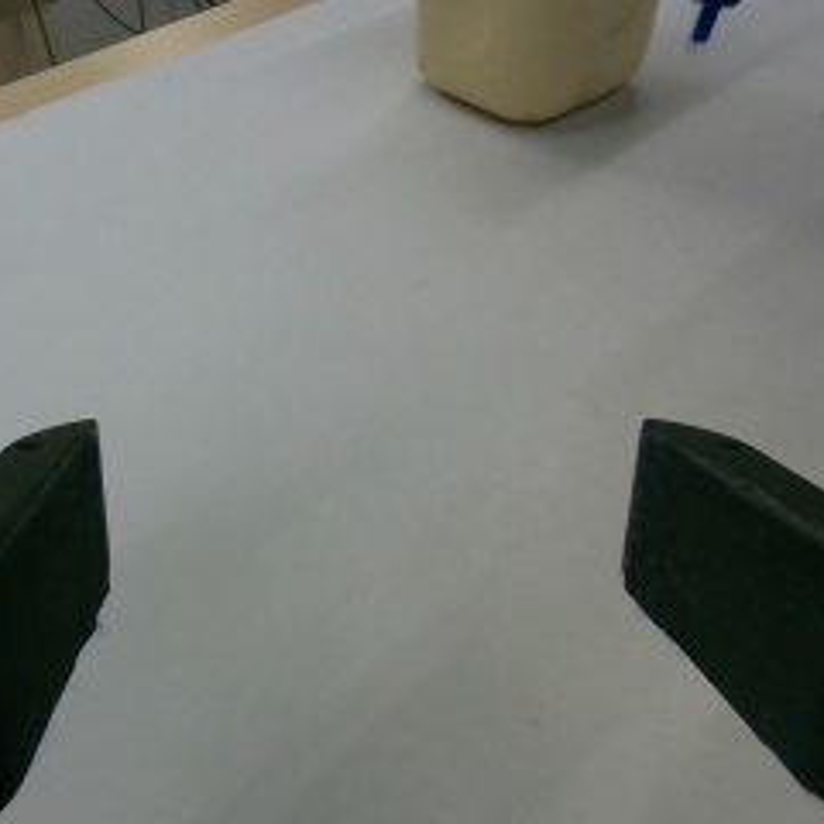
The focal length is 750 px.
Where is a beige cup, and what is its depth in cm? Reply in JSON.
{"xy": [527, 60], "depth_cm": 29.8}
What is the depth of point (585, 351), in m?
0.232
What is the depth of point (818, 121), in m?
0.314
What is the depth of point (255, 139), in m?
0.341
